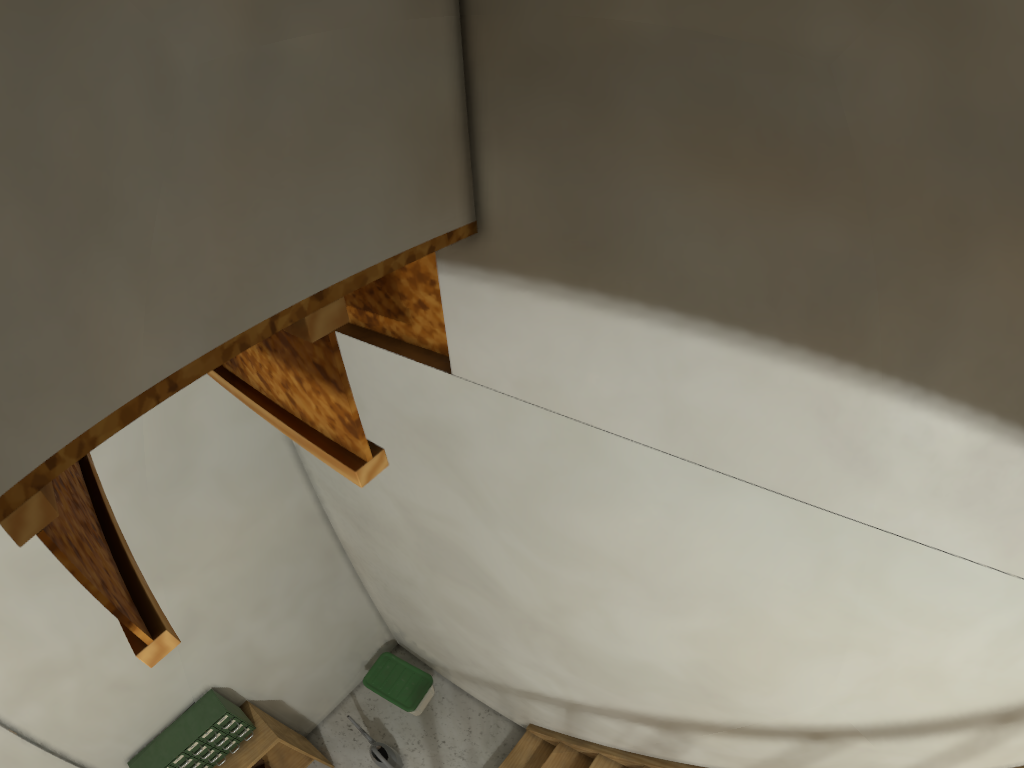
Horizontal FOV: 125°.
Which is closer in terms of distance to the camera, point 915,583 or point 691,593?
point 915,583

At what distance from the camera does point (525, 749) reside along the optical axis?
83.35 inches

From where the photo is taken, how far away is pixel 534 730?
2.144 metres

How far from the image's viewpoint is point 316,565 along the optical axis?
2.083m

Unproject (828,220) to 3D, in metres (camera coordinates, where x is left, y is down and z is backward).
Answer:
(-0.341, -0.176, -0.407)

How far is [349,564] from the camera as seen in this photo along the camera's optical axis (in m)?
2.292

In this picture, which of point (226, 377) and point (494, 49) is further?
point (226, 377)

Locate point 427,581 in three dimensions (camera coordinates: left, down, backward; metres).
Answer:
(0.328, 0.766, -1.696)

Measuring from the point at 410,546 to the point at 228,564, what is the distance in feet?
2.783

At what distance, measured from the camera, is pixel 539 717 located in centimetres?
202.9

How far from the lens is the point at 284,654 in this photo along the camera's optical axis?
6.579 feet

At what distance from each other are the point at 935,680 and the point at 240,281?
1357 millimetres

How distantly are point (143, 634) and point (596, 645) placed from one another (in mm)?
1154

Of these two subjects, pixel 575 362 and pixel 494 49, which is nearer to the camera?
pixel 494 49

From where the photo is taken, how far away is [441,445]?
3.561ft

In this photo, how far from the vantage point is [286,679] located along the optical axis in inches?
80.64

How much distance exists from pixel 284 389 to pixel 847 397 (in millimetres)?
829

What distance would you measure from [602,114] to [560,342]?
0.346 m

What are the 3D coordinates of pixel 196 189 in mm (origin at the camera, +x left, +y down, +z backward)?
(289, -178, -339)

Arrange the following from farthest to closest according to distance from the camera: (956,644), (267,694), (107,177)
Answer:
1. (267,694)
2. (956,644)
3. (107,177)

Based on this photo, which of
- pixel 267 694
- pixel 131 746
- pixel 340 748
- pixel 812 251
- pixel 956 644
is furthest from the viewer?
pixel 340 748

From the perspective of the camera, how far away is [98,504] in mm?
563

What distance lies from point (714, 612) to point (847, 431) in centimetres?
52.5
